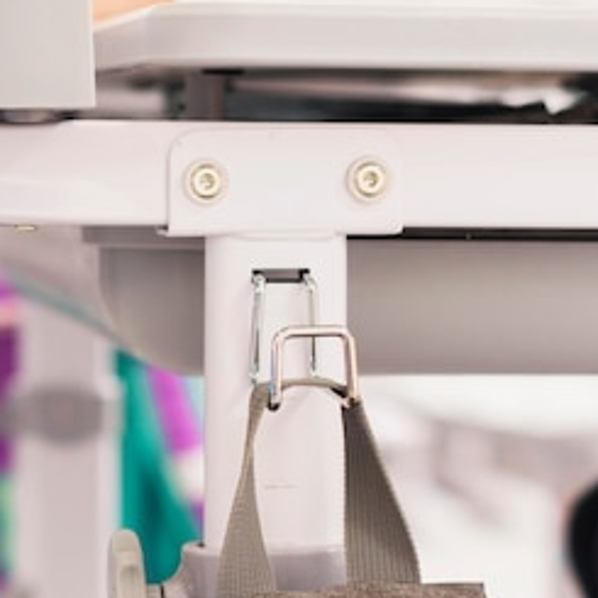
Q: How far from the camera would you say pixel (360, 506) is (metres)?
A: 1.31 meters.
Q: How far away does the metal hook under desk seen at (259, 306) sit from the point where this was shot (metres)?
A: 1.29 meters.
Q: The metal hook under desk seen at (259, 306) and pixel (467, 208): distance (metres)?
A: 0.11 meters.
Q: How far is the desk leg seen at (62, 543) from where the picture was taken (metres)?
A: 1.91 meters.
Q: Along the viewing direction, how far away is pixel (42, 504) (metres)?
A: 1.92 meters.
